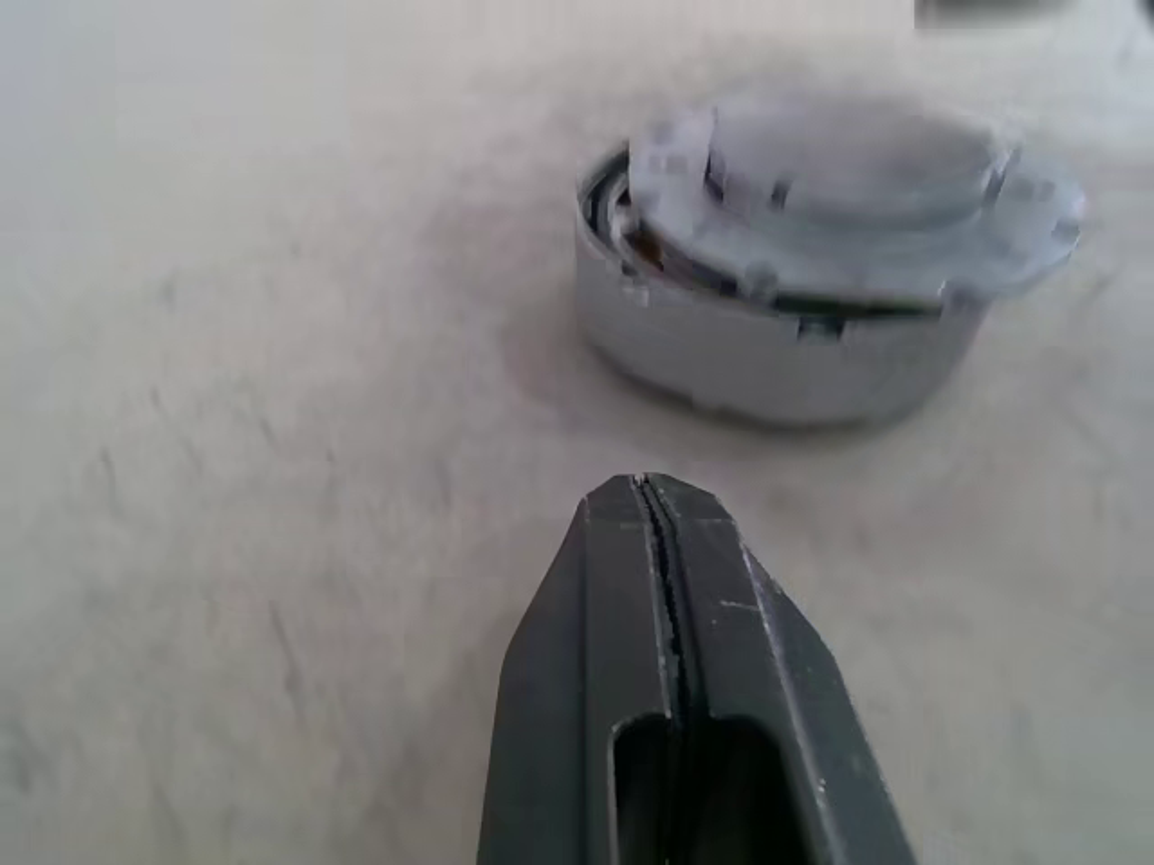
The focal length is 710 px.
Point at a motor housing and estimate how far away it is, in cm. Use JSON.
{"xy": [776, 345], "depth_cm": 11.4}
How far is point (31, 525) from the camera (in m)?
0.11
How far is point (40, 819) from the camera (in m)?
0.08
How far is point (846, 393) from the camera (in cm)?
11.9
